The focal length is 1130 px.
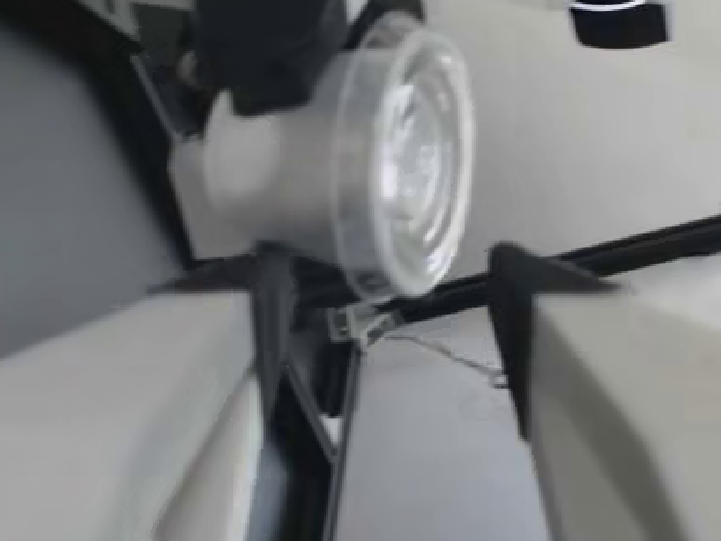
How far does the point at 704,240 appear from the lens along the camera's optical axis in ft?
2.422

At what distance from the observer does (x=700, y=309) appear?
70.1 cm

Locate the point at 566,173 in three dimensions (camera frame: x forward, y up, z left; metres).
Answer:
(0.775, 0.067, -0.143)

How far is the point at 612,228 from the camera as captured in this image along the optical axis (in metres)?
0.782

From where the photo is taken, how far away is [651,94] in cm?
74.9

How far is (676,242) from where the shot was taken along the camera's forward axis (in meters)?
0.741

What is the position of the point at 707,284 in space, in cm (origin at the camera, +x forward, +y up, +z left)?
(71.8, -0.9, -22.4)

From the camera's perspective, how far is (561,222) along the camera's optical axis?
78.7cm

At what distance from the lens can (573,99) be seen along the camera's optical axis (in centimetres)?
75.9

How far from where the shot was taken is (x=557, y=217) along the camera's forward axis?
2.579 ft

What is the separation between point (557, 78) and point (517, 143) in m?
0.053

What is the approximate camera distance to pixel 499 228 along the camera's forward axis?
79.6 centimetres

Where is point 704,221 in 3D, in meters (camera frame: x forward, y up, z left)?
(0.750, 0.033, -0.232)
